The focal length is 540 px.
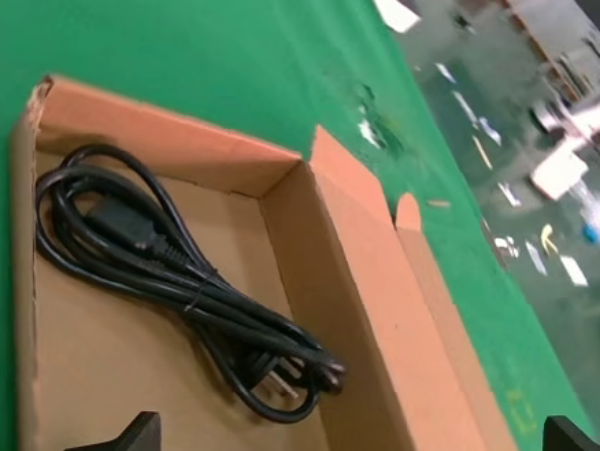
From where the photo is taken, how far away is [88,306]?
0.27 m

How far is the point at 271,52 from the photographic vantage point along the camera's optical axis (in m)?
0.55

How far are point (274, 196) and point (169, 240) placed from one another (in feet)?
0.38

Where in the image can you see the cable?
(174,278)

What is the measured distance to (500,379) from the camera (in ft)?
1.69

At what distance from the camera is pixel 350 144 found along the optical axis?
1.839 feet

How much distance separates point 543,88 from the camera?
21.215 feet

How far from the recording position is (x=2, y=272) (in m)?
0.25

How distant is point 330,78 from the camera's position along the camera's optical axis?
2.014 ft

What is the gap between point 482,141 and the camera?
11.824 feet

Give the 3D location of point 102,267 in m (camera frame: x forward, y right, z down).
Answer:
(0.270, -0.098, 0.021)

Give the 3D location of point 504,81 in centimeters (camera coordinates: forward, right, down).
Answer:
(518.3, 203.4, -143.0)

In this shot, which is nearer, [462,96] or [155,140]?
[155,140]

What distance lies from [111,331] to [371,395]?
0.487 feet

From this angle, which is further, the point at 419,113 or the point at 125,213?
the point at 419,113

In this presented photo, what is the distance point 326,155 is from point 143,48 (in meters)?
0.16

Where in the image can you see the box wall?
[352,278]

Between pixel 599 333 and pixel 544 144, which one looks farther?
pixel 544 144

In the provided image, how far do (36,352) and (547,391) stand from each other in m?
0.53
